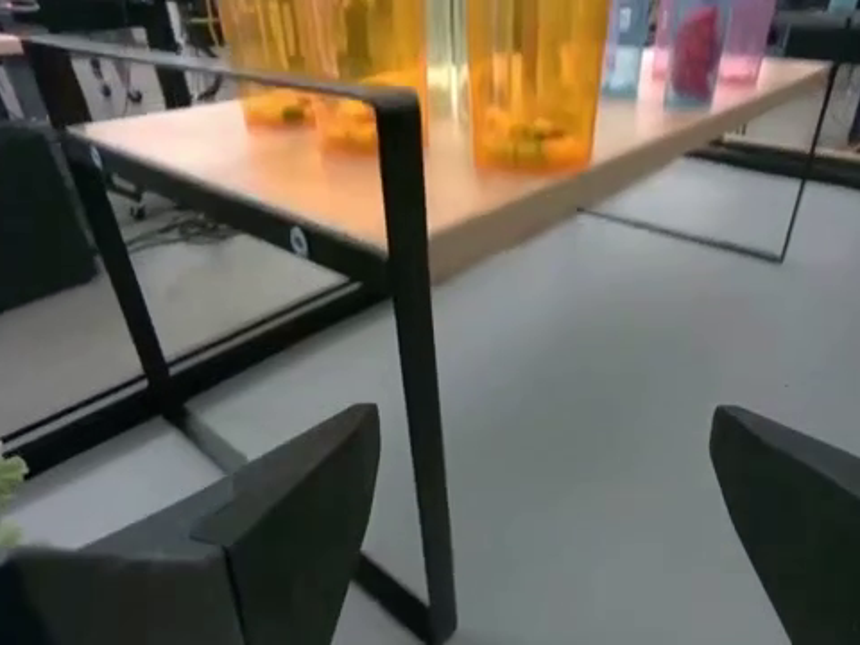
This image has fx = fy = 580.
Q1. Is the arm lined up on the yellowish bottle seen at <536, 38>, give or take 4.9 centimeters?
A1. No

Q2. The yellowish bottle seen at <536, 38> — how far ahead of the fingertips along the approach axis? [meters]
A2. 0.095 meters

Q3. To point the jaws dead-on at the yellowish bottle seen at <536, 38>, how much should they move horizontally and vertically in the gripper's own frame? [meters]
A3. 0.002 meters to the right and 0.078 meters up

